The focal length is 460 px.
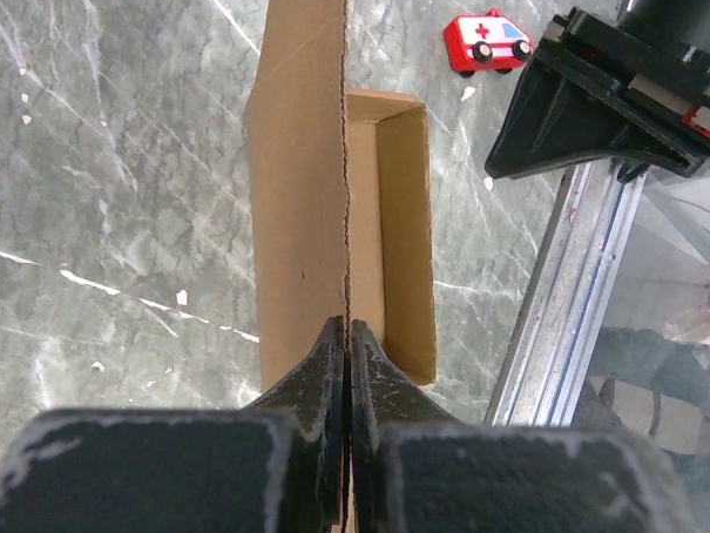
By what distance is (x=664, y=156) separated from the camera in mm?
205

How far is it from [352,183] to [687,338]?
43.1 centimetres

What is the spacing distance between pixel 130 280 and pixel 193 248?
0.04m

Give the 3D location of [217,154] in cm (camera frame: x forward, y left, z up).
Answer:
(27.7, 8.3, 6.8)

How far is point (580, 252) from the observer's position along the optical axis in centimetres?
41.2

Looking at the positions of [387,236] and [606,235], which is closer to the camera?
[387,236]

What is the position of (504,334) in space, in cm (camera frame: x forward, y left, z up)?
(37.9, -12.3, -5.6)

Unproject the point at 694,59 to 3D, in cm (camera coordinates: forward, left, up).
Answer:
(19.6, -14.6, 8.9)

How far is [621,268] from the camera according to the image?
1.451ft

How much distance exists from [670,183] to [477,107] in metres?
0.26

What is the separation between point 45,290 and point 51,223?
36mm

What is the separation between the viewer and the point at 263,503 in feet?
0.12

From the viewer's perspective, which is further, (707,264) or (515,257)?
(707,264)

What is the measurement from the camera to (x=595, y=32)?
209 millimetres

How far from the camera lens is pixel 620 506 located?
0.04 m

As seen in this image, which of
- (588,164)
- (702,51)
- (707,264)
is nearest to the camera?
(702,51)

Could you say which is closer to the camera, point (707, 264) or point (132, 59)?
point (132, 59)

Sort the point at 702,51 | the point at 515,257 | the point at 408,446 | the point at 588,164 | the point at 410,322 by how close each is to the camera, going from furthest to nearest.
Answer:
the point at 588,164
the point at 515,257
the point at 410,322
the point at 702,51
the point at 408,446

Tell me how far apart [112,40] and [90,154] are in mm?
64

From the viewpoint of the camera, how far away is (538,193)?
0.39 m

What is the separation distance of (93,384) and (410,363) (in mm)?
193

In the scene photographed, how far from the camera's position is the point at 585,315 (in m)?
0.42

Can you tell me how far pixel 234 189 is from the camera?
0.926 ft
